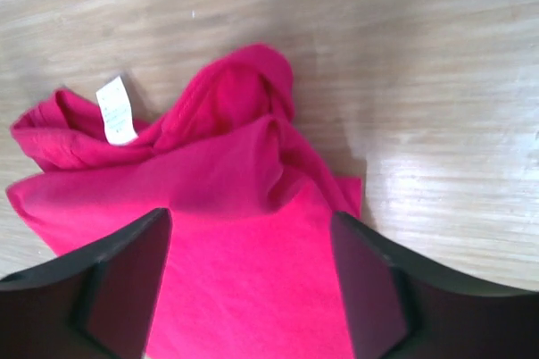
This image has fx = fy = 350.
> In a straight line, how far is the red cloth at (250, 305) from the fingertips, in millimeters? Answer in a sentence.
The distance separating the red cloth at (250, 305) from the fingertips is 115 mm.
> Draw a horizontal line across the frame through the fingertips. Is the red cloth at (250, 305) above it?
No.
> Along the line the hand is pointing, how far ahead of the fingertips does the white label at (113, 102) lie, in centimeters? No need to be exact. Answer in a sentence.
Counting only the direction the gripper points, the white label at (113, 102) is ahead of the jaw tips by 10 cm.
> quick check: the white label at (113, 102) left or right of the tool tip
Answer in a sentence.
In this image, the white label at (113, 102) sits on the gripper's left.
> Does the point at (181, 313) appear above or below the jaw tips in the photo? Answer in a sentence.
The point at (181, 313) appears below the jaw tips in the photo.
